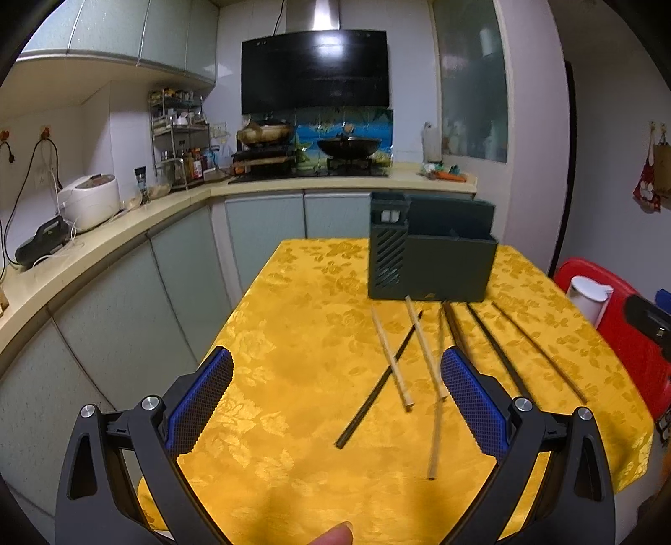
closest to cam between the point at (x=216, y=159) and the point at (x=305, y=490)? Comparing the point at (x=216, y=159) with the point at (x=305, y=490), the nearer to the camera is the point at (x=305, y=490).
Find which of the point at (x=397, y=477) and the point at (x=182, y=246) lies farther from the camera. Of the point at (x=397, y=477) and the point at (x=182, y=246), the more distant from the viewpoint is the point at (x=182, y=246).
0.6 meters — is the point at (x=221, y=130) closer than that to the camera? No.
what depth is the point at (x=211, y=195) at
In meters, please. The point at (x=211, y=195) lies at roughly 1.035 meters from the camera.
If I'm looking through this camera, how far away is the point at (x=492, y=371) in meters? In camera coordinates, the point at (x=492, y=371) has a depth of 0.268 meters.
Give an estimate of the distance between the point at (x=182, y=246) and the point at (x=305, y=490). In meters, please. From the point at (x=182, y=246) to the point at (x=305, y=490) it is 0.946 meters.
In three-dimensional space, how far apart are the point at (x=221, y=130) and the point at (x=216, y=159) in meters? Taking depth into account, the point at (x=221, y=130) and the point at (x=216, y=159) are 0.244 meters apart.
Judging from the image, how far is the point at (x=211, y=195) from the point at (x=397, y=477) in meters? The actual distance between the point at (x=211, y=195) and the point at (x=397, y=477) is close to 1.195 meters.
